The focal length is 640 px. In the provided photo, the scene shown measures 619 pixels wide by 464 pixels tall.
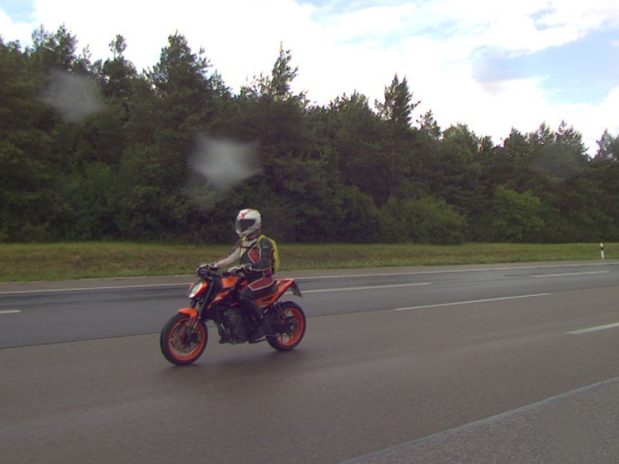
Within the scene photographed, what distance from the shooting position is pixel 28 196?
2716 centimetres

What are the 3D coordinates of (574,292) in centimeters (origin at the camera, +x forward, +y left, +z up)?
(1643, -672, -149)

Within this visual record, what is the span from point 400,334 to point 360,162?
38.3 meters

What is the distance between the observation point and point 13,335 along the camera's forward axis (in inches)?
350

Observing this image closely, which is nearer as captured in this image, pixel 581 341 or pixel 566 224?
pixel 581 341

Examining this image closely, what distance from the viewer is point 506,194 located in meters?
58.2

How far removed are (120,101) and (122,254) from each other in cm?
1547

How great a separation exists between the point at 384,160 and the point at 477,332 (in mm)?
35750

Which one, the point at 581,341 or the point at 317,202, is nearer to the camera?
the point at 581,341

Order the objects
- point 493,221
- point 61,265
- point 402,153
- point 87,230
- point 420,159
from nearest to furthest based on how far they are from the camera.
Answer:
point 61,265, point 87,230, point 402,153, point 420,159, point 493,221

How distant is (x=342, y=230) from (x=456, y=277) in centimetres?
1916

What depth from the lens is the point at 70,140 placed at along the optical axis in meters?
33.9

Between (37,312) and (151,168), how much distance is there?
19104 mm

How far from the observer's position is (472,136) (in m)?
68.0

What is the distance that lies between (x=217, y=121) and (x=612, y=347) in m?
26.2

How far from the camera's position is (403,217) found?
43.5m

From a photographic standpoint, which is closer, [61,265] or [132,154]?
[61,265]

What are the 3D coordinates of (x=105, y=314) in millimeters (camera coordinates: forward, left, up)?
(11108, 3553, -1387)

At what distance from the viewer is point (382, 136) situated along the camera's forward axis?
4903 centimetres

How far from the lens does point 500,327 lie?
400 inches

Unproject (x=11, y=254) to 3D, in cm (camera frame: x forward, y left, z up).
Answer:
(2330, 1090, -80)

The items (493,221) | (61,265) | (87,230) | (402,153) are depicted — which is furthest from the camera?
(493,221)

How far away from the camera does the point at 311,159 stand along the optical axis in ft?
116
